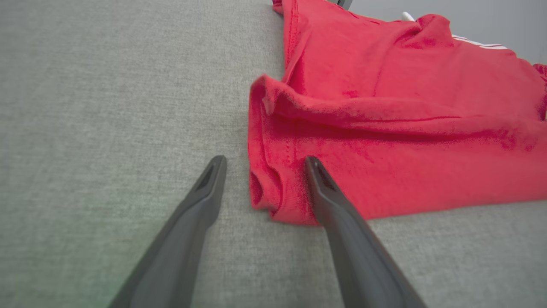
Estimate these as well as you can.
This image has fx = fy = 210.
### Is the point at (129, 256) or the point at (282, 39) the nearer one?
the point at (129, 256)

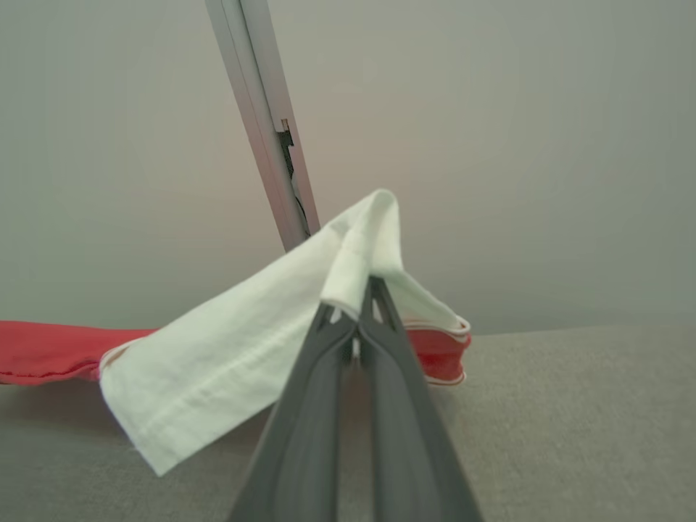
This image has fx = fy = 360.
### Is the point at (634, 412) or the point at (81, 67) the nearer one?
the point at (634, 412)

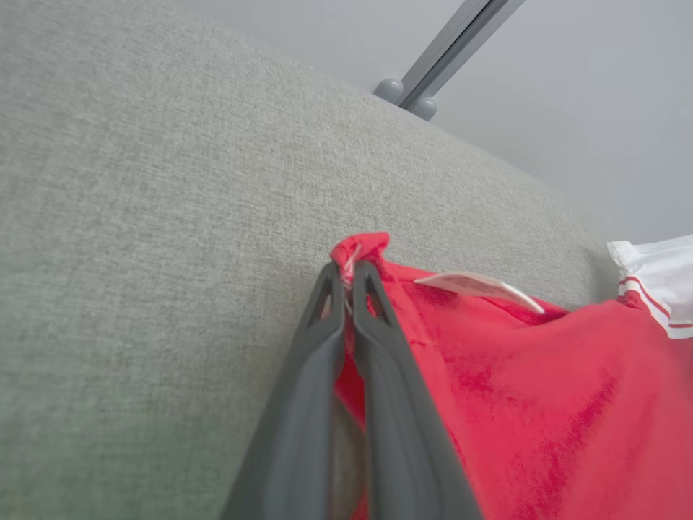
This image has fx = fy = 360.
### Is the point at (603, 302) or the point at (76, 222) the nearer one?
the point at (76, 222)

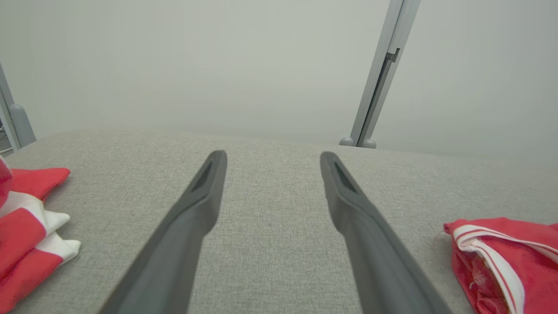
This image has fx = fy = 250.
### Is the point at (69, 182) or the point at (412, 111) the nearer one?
the point at (69, 182)

